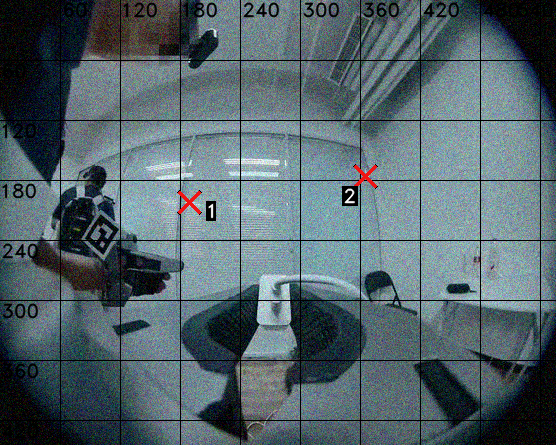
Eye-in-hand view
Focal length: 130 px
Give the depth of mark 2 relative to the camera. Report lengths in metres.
Looking through the camera, mark 2 is about 1.48 m away.
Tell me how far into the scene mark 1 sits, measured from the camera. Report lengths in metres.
Mark 1 is at a depth of 1.17 m.
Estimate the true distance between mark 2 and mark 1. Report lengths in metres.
The segment joining mark 2 and mark 1 has a length of 2.08 m.
